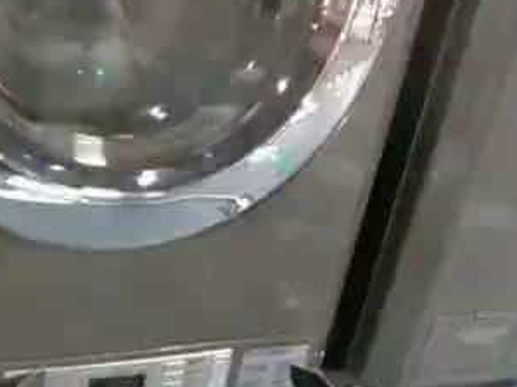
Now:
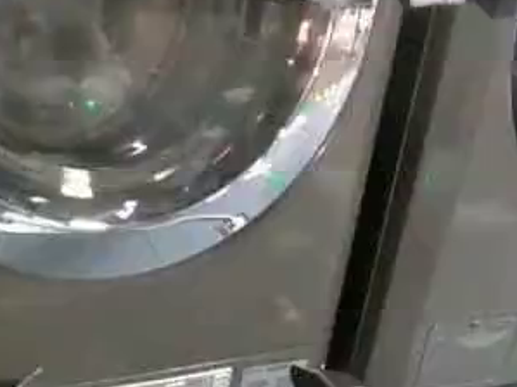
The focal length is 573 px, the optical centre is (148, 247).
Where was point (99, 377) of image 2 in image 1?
[98, 352]
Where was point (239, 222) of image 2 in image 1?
[244, 203]
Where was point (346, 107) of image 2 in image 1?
[359, 97]
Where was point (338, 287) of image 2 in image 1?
[342, 275]
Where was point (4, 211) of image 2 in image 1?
[9, 177]
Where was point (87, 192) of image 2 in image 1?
[99, 161]
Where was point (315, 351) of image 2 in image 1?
[316, 337]
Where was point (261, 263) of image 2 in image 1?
[268, 245]
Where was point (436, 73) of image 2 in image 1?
[457, 59]
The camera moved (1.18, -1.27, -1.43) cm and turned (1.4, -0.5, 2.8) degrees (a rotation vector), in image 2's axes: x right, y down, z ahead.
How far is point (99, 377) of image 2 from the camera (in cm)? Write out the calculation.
Match in image 1: (98, 352)
Lens distortion: small
Without the rotation = (98, 352) rotated by (-1.4, 0.5, -2.8) degrees = (108, 369)
Shift in x = 108 - 99 = 9 px, too small to triangulate
Depth ≈ 67.5 cm
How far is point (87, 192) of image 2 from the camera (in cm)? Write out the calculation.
Match in image 1: (99, 161)
Lens distortion: small
Without the rotation = (99, 161) rotated by (-1.4, 0.5, -2.8) degrees = (100, 178)
Shift in y = 178 - 192 = -14 px
Pixels from centre = 178 - 247 = -69 px
Depth = (focal length · move down - pixels from centre · move ahead) / shift = (573 · (-1.27) - (-69) · (-1.43)) / (-14) = (-727.71 - 98.67) / (-14) = -826.38 / (-14) = 59.0 cm
